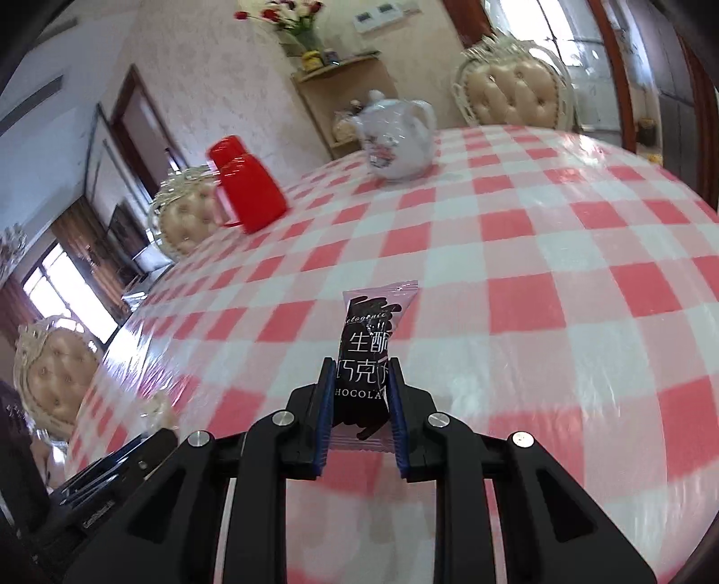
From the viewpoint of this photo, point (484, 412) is 13.3 cm away.
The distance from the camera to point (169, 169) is 213.4 cm.
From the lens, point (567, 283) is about 16.5 cm away.
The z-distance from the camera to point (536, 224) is 22.9 cm.
